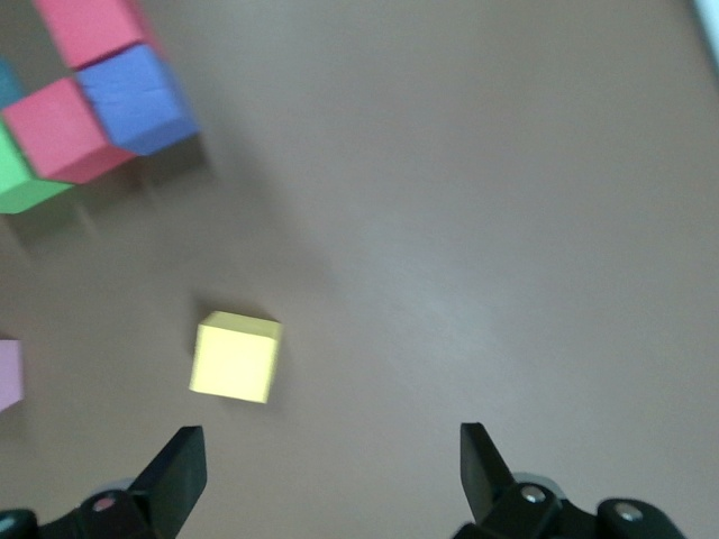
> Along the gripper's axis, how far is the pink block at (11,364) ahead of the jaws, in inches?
9.5 in.
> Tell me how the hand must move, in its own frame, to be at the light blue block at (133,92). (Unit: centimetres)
Left 17.1 cm, up 18.1 cm, forward 20.5 cm.
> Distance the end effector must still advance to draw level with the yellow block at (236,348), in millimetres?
207 mm.
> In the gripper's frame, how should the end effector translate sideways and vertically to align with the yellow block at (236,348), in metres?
Left 0.095 m, down 0.031 m.
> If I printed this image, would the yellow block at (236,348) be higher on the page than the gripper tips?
Yes.
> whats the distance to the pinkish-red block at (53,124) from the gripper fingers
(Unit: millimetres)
346 mm.
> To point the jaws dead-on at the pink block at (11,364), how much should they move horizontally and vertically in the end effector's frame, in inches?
Left 12.5 in, down 2.2 in.
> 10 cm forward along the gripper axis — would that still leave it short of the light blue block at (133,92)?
Yes.
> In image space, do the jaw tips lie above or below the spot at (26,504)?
Above.
